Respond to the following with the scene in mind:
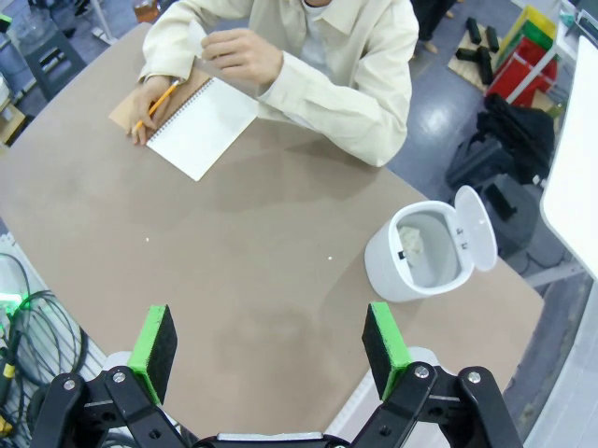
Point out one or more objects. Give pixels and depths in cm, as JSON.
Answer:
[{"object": "bin", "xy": [425, 253], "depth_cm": 56.8}]

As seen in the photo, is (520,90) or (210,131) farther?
(520,90)

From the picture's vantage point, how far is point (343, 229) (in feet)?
1.96

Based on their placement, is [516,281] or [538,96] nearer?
[516,281]

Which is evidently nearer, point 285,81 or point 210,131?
point 285,81

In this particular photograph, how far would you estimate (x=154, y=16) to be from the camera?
1.79m

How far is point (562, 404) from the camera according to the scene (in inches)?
46.85

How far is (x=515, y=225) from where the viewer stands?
116.8cm

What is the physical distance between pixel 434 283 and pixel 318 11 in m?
0.56

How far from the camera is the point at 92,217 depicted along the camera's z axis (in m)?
0.57

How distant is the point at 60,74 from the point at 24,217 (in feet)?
5.81

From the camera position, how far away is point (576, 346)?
54.86 inches

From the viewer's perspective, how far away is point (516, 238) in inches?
45.37

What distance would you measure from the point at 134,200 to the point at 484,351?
2.361 ft

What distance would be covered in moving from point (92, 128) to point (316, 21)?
1.694ft

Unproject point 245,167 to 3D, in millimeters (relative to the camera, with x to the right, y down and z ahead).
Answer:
(-100, -119, 615)

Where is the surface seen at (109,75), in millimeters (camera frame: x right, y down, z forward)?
(-452, -374, 660)

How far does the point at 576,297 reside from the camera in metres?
1.54
